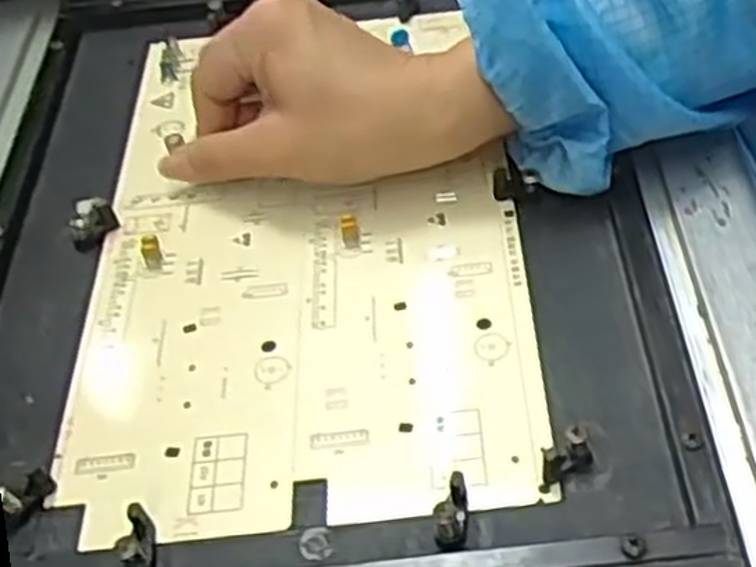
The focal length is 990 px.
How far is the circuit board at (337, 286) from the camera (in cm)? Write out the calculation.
Edge pixels: (201, 40), (201, 540)
True size: about 20.9 cm
Size in the image = 540 - 40 = 500 px
Depth = focal length * true size / size in the image = 990 * 20.9 / 500 = 41.4 cm
